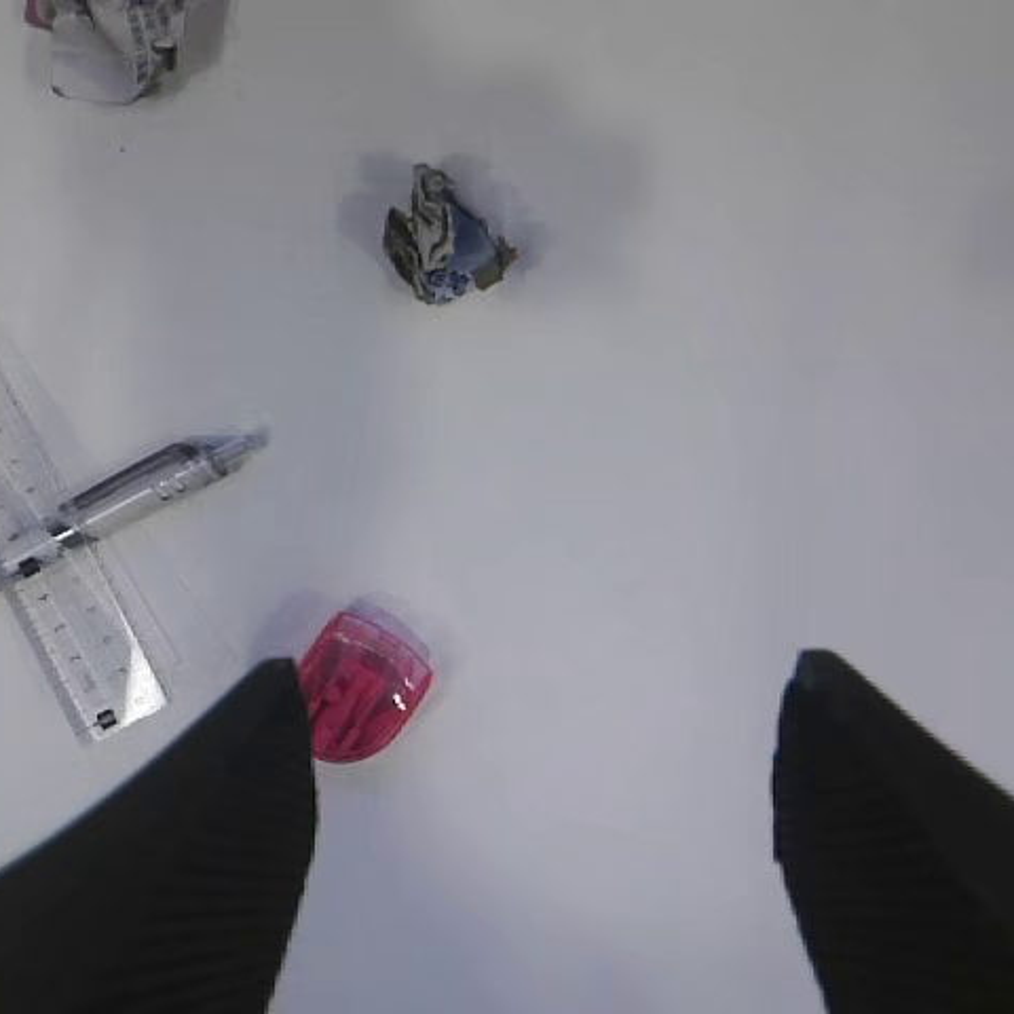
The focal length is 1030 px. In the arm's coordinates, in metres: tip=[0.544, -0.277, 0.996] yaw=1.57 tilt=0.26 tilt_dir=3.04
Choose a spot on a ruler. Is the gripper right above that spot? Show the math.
Ruler: pixel (7, 484)
Where the gripper would land: (508, 440)
Error right in the image ~ -0.149 m
Error up in the image ~ -0.012 m
Image right, in the arm's axes = (cos(yaw), sin(yaw)) = (cos(1.57), sin(1.57)) = (0.001, 1.000)
Image up, in the arm's axes = (-sin(yaw), cos(yaw)) = (-1.000, 0.001)
Move = error right * image right + error up * image up = -0.149 * (0.001, 1.000) + (-0.012) * (-1.000, 0.001) = (0.012, -0.149) m
Target = tip + move = (0.544, -0.277) + (0.012, -0.149) = (0.556, -0.426) m
Distance to move = sqrt(0.012**2 + (-0.149)**2) = 0.149 m
Lined up (within 0.02 m)? 0.149 >= 0.02, so no
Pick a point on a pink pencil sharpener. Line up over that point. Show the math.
Pink pencil sharpener: pixel (366, 689)
Where the gripper would land: (508, 440)
Error right in the image ~ -0.043 m
Error up in the image ~ -0.073 m
Image right, in the arm's axes = (cos(yaw), sin(yaw)) = (cos(1.57), sin(1.57)) = (0.001, 1.000)
Image up, in the arm's axes = (-sin(yaw), cos(yaw)) = (-1.000, 0.001)
Move = error right * image right + error up * image up = -0.043 * (0.001, 1.000) + (-0.073) * (-1.000, 0.001) = (0.073, -0.043) m
Target = tip + move = (0.544, -0.277) + (0.073, -0.043) = (0.617, -0.320) m
Distance to move = sqrt(0.073**2 + (-0.043)**2) = 0.085 m
Lined up to begin with (within 0.02 m)? 0.085 >= 0.02, so no
